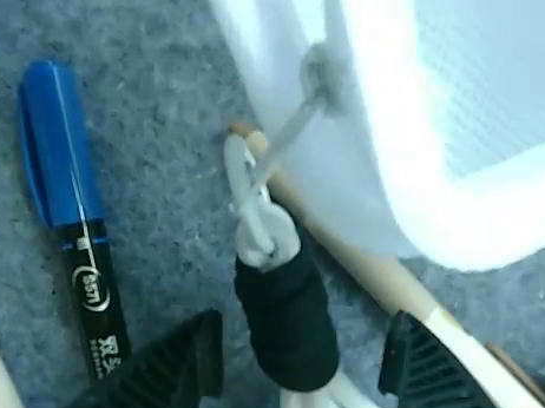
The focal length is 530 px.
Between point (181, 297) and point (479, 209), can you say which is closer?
point (479, 209)

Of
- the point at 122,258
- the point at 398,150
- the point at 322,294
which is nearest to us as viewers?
the point at 398,150

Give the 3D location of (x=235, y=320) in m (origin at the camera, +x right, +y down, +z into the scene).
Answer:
(-0.009, 0.029, 0.133)

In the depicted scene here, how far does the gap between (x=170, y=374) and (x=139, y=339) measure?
3.0cm

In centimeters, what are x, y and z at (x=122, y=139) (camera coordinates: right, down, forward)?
(-3.8, -1.6, 13.5)

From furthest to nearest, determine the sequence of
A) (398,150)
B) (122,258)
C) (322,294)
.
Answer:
(122,258), (322,294), (398,150)

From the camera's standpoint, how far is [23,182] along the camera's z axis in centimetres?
13.2

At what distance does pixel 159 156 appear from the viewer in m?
0.136

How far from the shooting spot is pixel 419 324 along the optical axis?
12.1 cm

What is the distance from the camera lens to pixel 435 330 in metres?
0.127

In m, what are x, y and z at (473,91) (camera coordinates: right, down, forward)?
(0.053, -0.030, 0.145)

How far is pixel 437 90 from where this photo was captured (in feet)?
0.471

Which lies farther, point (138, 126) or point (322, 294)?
point (138, 126)

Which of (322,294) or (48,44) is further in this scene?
(48,44)

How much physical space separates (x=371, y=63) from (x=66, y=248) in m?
0.084

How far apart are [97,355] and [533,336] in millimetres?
110

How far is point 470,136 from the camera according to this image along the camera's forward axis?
0.469 ft

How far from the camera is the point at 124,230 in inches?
5.22

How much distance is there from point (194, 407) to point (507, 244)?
0.070m

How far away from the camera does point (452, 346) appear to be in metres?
0.128

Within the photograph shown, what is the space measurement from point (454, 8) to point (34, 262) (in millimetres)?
128

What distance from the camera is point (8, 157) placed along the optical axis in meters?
0.132

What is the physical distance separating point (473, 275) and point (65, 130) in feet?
0.355
